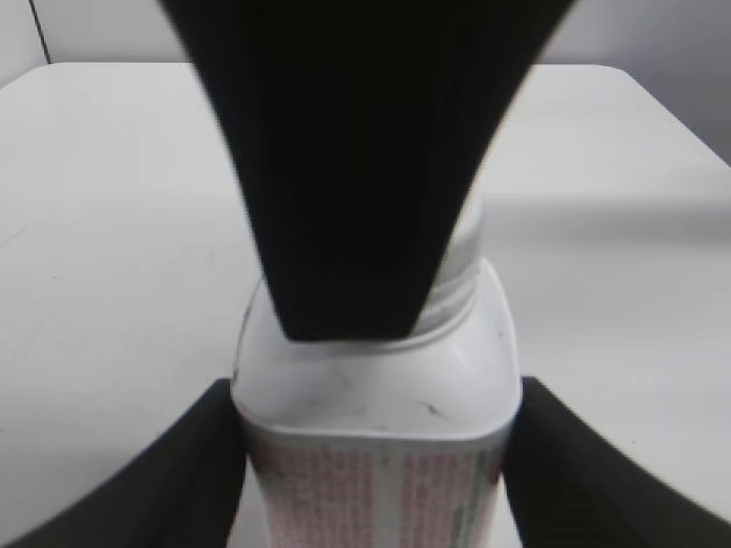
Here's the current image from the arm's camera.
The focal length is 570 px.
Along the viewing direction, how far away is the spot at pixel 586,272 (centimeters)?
Approximately 29.4 centimeters
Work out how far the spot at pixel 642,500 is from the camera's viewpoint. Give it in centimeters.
Approximately 7.8 centimeters
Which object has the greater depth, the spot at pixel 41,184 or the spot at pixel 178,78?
The spot at pixel 178,78
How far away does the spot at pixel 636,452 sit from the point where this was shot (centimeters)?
Approximately 20.8 centimeters
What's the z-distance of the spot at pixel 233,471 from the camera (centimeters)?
Approximately 10.9 centimeters
